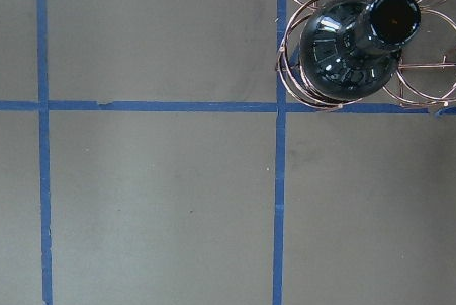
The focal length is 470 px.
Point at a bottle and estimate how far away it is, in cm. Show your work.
Pixel: (364, 63)
Endpoints: (311, 15), (397, 63)
Size in pixels = √((397 − 311)² + (63 − 15)²) = 98 px
Actual size ≈ 6.7 cm
Depth = focal length × actual size ÷ size in pixels = 470 × 6.7 ÷ 98 = 32.1 cm
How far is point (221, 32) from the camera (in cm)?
47.7
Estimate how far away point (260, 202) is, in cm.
49.3
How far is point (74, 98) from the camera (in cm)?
47.9
